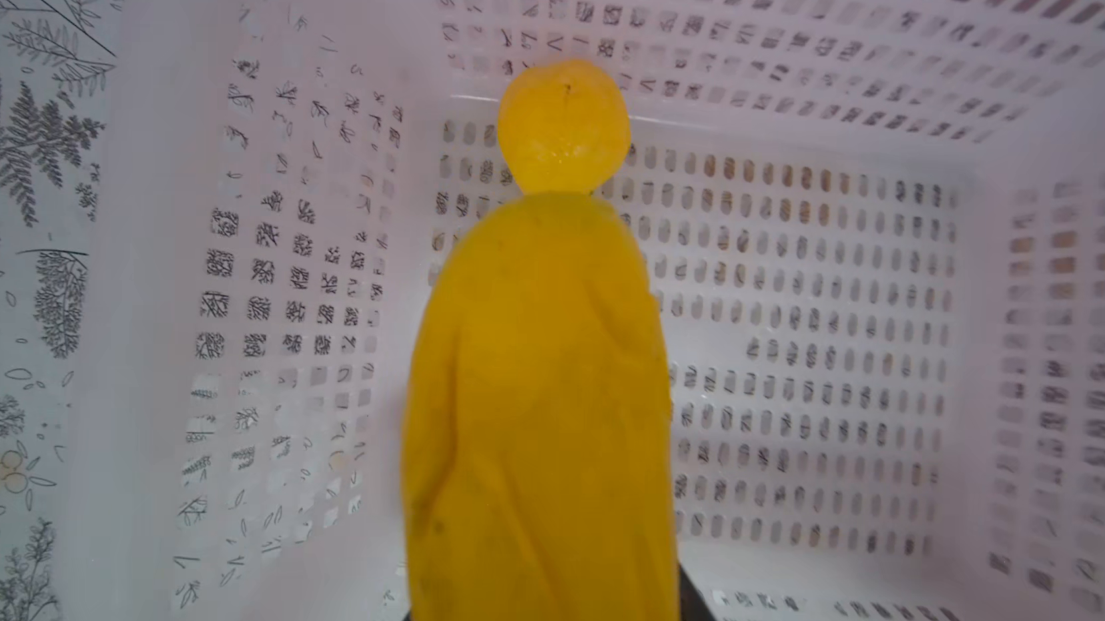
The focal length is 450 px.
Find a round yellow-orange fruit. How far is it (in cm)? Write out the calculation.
Position in the image: (564, 117)
Edges: (498, 127), (629, 126)
Span in pixels = sqrt((629 - 498)**2 + (127 - 126)**2) = 131 px
True span ~ 5.0 cm
Distance from the camera = focal length * true span / span in pixels = 450 * 5.0 / 131 = 17.2 cm
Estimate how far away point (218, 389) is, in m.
0.122
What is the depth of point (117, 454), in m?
0.104
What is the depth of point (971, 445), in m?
0.214
